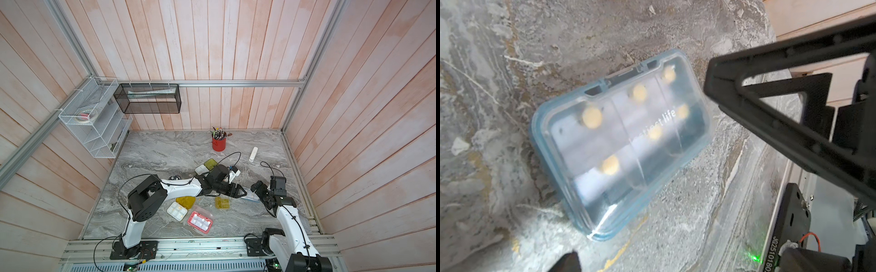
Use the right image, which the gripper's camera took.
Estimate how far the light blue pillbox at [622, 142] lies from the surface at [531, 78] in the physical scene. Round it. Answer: Around 6 centimetres
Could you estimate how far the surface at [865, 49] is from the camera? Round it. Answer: Around 9 centimetres
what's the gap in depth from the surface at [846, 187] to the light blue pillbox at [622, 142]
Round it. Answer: Around 7 centimetres
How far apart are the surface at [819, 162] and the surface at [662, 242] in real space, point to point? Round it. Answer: Around 12 centimetres
